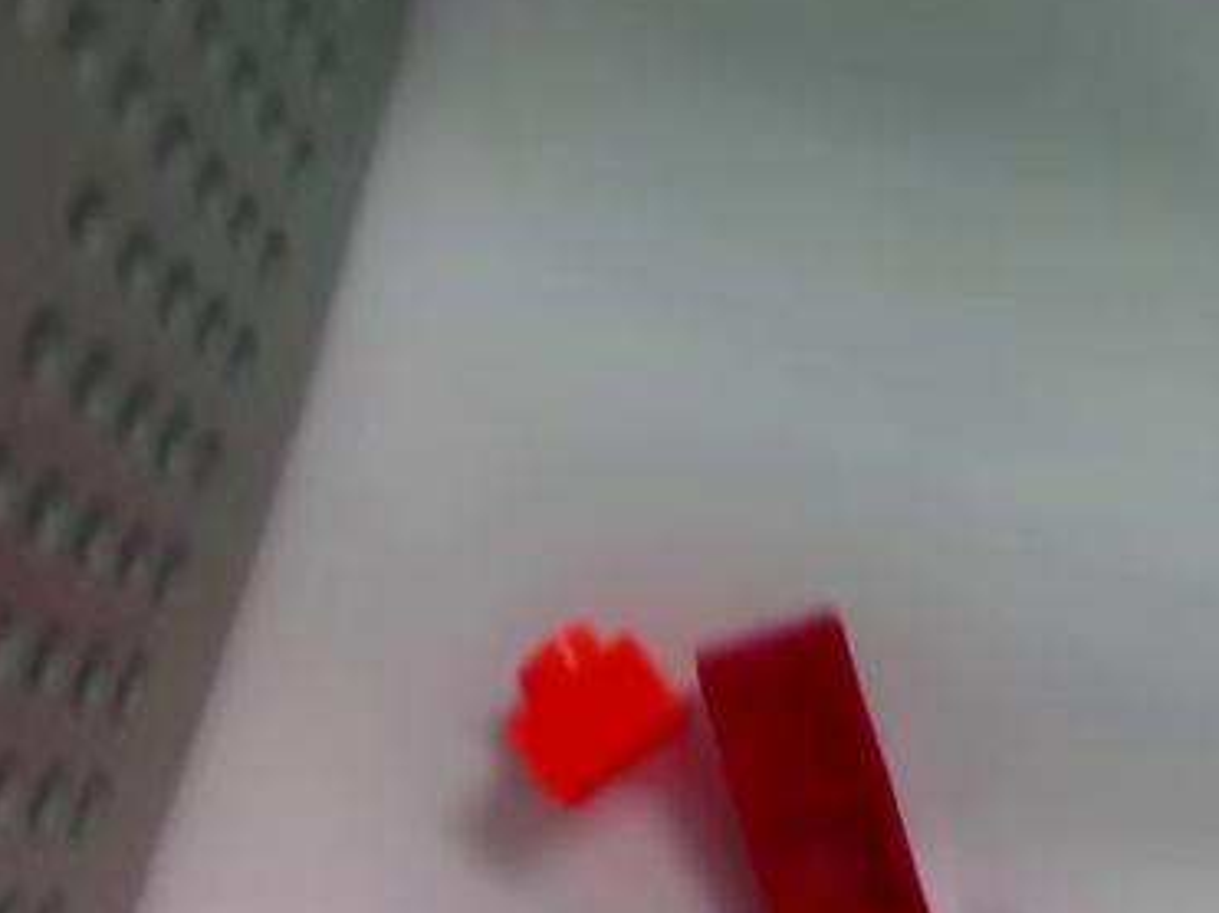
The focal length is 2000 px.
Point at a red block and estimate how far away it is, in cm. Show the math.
Pixel: (809, 779)
Edges: (745, 839), (892, 792)
Size in pixels = √((892 − 745)² + (839 − 792)²) = 154 px
Actual size ≈ 1.5 cm
Depth = focal length × actual size / size in pixels = 2000 × 1.5 / 154 = 19.5 cm
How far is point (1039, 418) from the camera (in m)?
0.220
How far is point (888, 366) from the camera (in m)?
0.222
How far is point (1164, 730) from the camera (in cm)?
20.9
